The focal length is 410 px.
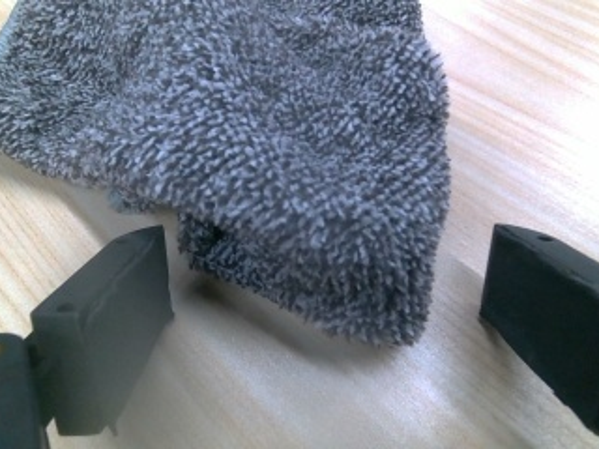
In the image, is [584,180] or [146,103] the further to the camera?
[584,180]

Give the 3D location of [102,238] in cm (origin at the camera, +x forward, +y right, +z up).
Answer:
(11.1, -5.5, -0.4)

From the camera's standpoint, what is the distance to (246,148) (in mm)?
74

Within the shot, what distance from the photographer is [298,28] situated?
0.399 feet

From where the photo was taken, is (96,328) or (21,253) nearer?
(96,328)

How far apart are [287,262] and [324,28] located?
7.8 centimetres

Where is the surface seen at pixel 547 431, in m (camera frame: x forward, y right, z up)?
(0.090, 0.055, -0.046)

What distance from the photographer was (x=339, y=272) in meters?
0.07

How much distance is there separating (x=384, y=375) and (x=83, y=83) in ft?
0.39

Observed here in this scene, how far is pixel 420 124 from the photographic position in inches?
3.62

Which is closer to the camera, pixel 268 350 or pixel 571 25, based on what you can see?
pixel 268 350

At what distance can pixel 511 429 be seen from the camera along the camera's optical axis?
9.0 cm

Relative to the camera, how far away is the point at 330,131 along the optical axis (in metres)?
0.09

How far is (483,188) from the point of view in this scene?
121mm

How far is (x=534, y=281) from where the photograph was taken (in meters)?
0.07

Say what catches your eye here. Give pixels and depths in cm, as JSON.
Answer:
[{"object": "cloth", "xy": [249, 120], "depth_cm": 7.8}]

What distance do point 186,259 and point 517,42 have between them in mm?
143

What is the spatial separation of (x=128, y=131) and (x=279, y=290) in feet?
0.14
